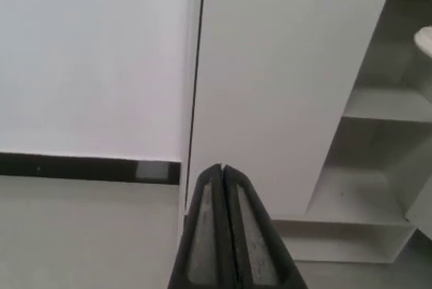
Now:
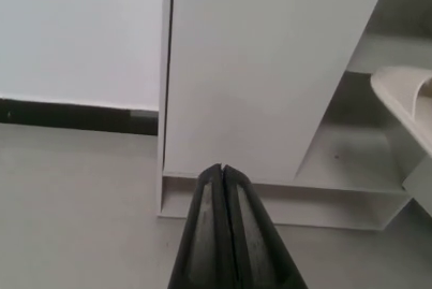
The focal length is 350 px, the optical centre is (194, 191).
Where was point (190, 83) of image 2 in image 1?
[212, 130]
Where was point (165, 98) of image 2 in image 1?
[190, 144]
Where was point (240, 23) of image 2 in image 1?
[253, 79]
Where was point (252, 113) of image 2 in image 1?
[265, 155]
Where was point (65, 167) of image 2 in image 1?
[92, 213]
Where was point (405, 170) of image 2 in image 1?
[407, 203]
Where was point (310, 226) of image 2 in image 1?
[323, 261]
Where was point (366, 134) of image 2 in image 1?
[366, 174]
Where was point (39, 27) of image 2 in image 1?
[73, 92]
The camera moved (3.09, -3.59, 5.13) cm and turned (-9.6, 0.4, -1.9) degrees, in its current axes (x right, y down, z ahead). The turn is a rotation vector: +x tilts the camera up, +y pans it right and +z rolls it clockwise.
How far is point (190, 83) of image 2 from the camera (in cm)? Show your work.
Same point in image 1: (212, 130)
Lens distortion: small
Corrected for the turn = (212, 130) rotated by (9.6, -0.4, 1.9) degrees = (213, 68)
Disparity in x = 213 − 190 = 23 px
Pixels from centre = 213 − 194 = 19 px
Depth = (focal length × move right − pixels from centre × move ahead) / disparity = (350 × 3.09 − 19 × 5.13) / 23 = (1081.5 − 97.47) / 23 = 984.03 / 23 = 42.8 cm
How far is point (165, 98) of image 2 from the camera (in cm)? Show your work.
Same point in image 1: (190, 144)
Lens distortion: small
Corrected for the turn = (190, 144) rotated by (9.6, -0.4, 1.9) degrees = (190, 82)
Disparity in x = 190 − 165 = 25 px
Pixels from centre = 190 − 194 = -4 px
Depth = (focal length × move right − pixels from centre × move ahead) / disparity = (350 × 3.09 − (-4) × 5.13) / 25 = (1081.5 − (-20.52)) / 25 = 1102.02 / 25 = 44.1 cm
